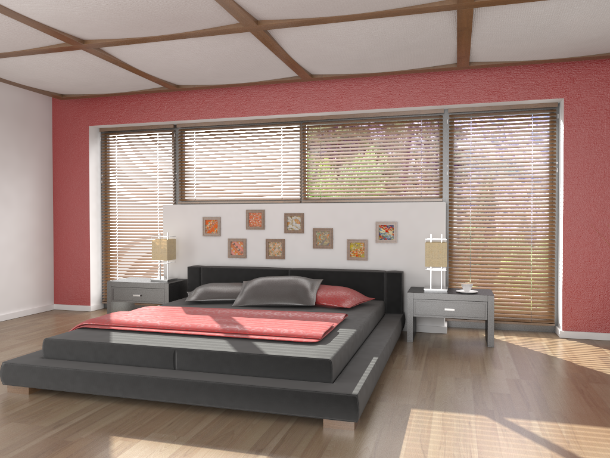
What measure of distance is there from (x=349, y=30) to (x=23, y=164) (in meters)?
3.99

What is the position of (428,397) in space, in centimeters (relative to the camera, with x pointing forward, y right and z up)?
(310, 73, -99)

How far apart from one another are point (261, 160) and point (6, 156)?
8.68ft

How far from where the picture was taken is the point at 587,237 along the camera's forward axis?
4.59 metres

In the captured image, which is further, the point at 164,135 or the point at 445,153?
the point at 164,135

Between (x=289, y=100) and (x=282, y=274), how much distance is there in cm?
174

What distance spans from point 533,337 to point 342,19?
3152mm

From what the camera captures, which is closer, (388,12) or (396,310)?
(388,12)

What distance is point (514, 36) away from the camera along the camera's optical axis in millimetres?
3733

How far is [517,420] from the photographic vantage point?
9.03 ft

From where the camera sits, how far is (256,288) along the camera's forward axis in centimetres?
450

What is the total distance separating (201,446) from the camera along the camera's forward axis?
8.00ft

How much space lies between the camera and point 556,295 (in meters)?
4.86

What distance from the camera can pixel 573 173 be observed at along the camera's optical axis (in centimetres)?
461

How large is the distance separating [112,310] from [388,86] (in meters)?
3.52

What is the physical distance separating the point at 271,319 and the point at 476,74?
2970 mm

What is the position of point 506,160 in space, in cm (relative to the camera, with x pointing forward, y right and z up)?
(498, 190, 65)

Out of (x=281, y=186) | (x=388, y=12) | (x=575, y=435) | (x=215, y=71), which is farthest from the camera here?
(x=281, y=186)

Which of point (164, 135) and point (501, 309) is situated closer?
point (501, 309)

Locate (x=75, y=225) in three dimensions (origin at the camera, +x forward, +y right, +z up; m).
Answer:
(6.05, -2.63, 0.04)

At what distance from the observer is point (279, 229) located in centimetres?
526

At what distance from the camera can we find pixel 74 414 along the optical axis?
2832mm

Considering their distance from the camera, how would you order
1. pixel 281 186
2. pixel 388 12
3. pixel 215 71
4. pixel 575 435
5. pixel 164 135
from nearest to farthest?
1. pixel 575 435
2. pixel 388 12
3. pixel 215 71
4. pixel 281 186
5. pixel 164 135
